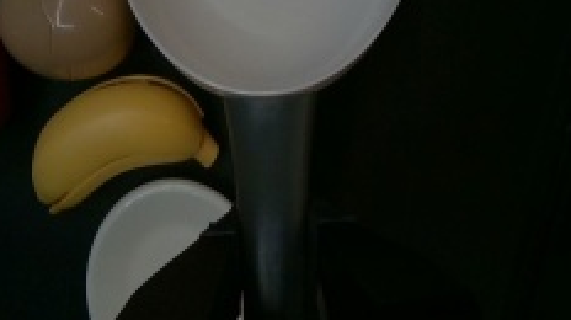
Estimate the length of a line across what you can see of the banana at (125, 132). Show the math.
Real span: about 7.9 cm
Edge pixels: (33, 161), (200, 110)
Apparent span = sqrt((200 - 33)^2 + (161 - 110)^2) = 175 px
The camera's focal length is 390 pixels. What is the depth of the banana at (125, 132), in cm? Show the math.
Distance from the camera = focal length * real span / apparent span = 390 * 7.9 / 175 = 17.6 cm
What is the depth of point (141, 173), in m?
0.20
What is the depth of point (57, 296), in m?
0.22
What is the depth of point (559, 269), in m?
0.21
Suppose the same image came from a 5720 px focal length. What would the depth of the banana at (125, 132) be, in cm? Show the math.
Distance from the camera = focal length * real span / apparent span = 5720 * 7.9 / 175 = 258.2 cm
